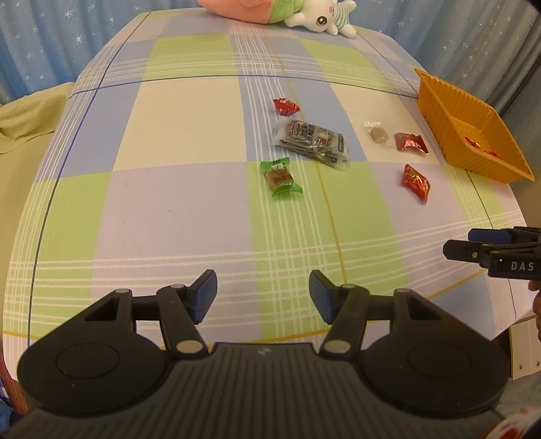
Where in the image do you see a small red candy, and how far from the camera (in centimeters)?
[286,106], 29.0 centimeters

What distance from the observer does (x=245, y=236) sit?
0.722 ft

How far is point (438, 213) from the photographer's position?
0.867 ft

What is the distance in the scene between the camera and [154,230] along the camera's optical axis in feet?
0.691

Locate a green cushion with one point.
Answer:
(23, 122)

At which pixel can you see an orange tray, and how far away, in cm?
[435,108], 31.7 cm

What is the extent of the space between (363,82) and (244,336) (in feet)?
1.439

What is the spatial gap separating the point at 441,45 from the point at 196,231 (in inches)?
43.48

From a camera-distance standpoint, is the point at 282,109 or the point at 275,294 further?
the point at 282,109

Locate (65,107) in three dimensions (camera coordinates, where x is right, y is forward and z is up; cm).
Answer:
(-31.0, 27.7, 16.7)

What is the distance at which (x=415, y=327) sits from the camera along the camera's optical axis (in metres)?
0.062

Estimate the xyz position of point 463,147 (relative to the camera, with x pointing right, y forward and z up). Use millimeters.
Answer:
(281, 265, 94)

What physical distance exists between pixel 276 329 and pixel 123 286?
0.131 m

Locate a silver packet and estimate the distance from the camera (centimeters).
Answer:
(312,140), 25.9 centimeters

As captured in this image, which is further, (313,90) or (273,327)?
(313,90)

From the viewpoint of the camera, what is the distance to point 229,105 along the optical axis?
0.988 ft

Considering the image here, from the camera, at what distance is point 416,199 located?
0.883 feet

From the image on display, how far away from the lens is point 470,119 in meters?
0.394

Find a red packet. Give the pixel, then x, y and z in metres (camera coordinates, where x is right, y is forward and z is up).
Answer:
[409, 142], at (0.205, 0.302, 0.101)

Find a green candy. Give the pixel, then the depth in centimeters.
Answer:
[279, 176], 23.9 centimeters

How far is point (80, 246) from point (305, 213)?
0.219m

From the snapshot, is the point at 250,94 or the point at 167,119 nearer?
the point at 167,119

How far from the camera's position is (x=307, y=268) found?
0.699 ft
